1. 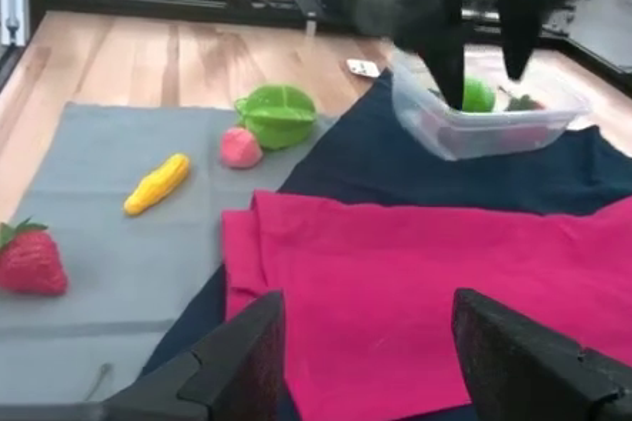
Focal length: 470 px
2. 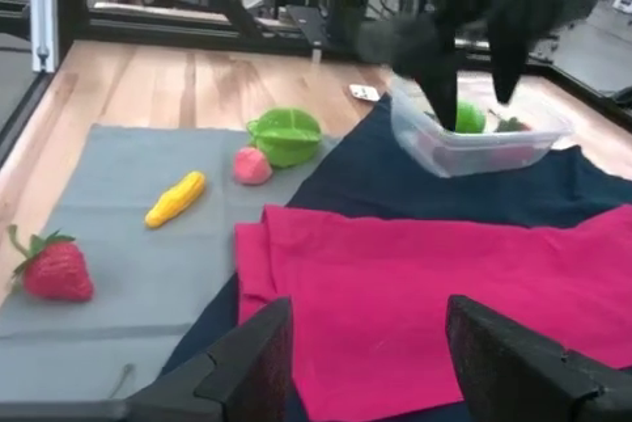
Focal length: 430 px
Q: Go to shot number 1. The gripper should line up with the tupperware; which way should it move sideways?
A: Right
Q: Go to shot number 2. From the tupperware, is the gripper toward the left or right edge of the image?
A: Left
